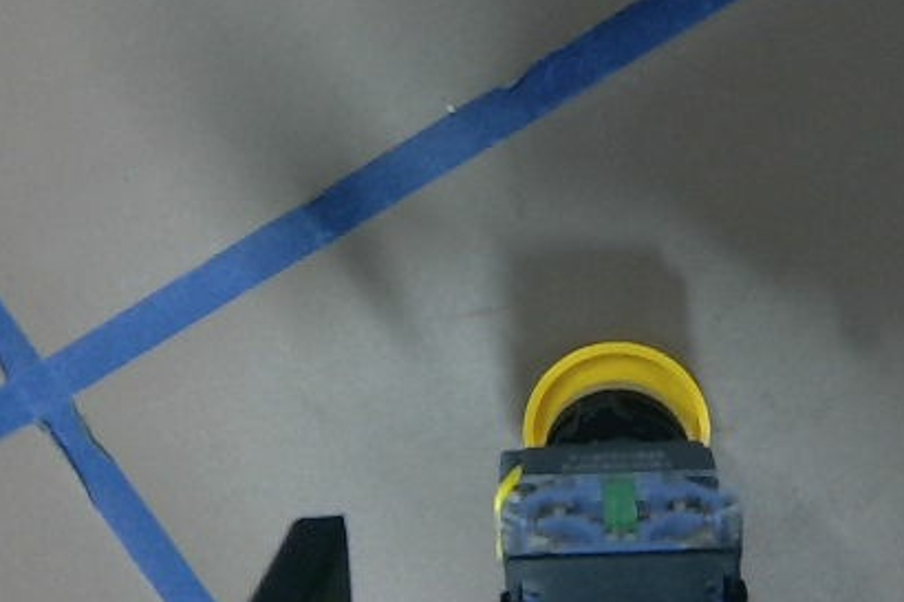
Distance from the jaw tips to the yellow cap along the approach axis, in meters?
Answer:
0.052 meters.
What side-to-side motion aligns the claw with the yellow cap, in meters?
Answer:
Left by 0.004 meters.
